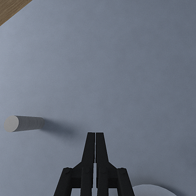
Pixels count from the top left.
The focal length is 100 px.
- How far is the cylinder at (23, 123) from me, looking through this camera? Answer in a sentence.
- The z-distance from the camera to the cylinder at (23, 123) is 20.6 centimetres.
- For this image, determine the depth of pixel (159, 59). Answer in a sentence.
- The camera sees pixel (159, 59) at a depth of 27.8 centimetres.
- Check if pixel (94, 187) is closer to camera than pixel (41, 64). Write 1 for yes and 0 for no.
- 1
- Is it pixel (104, 88) or pixel (64, 10) that's closer to the camera? Answer in a sentence.
- Weighing pixel (104, 88) against pixel (64, 10) for camera distance, the nearer is pixel (104, 88).
- i need the depth for pixel (146, 149)
Answer in a sentence.
- The distance between the lens and pixel (146, 149) is 23.3 centimetres.
- How far does the camera sit from pixel (163, 102)? Answer in a sentence.
- The distance from the camera to pixel (163, 102) is 25.1 centimetres.
